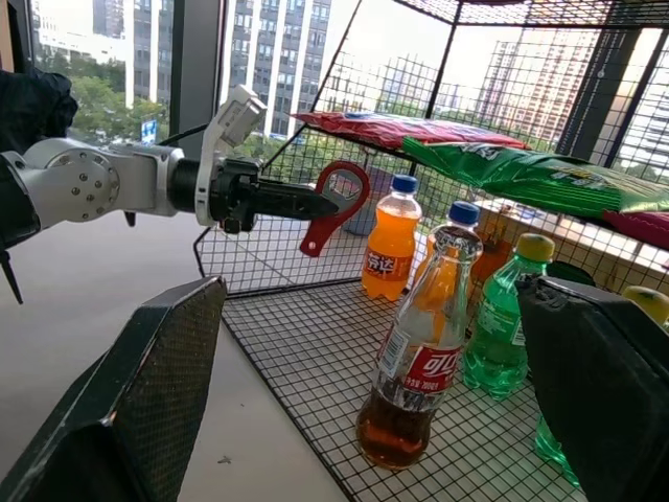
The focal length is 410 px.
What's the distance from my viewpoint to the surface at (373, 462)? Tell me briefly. The camera is 29.9 centimeters from the surface at (373, 462).
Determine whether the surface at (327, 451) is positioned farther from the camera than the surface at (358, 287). No
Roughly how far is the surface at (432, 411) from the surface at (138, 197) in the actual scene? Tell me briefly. Around 28.4 centimeters, point to point.
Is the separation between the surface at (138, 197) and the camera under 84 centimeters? Yes
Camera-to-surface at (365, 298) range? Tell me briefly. About 52.7 centimeters.
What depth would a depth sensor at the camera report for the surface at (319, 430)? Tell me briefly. The depth is 31.8 centimeters.
